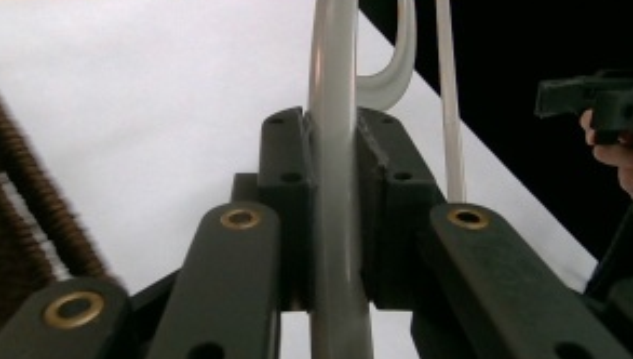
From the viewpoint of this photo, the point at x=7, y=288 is 22.2 centimetres away.
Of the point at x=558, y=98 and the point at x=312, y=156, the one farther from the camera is the point at x=558, y=98.
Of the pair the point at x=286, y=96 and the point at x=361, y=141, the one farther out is the point at x=286, y=96.
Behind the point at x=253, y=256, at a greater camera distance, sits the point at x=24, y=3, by 29.5 centimetres.
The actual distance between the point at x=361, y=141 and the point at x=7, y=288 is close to 21.4 centimetres.
